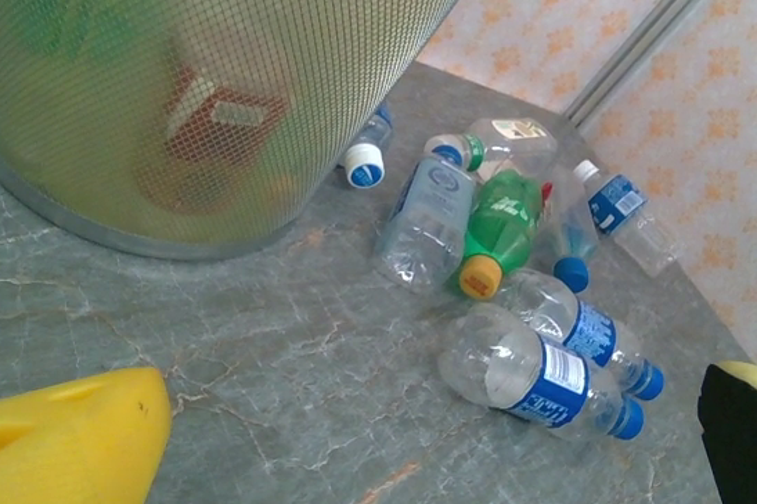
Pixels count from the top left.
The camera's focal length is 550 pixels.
Question: Suppose the white cap at (364, 162) gets packed so it sits right over the green bottle at (505, 215). In the photo, does the white cap at (364, 162) move left or right?
1: left
2: right
Answer: 2

Question: To get the green bottle at (505, 215) farther from the gripper, should someone slide it right or left in the camera image?
1: left
2: right
Answer: 2

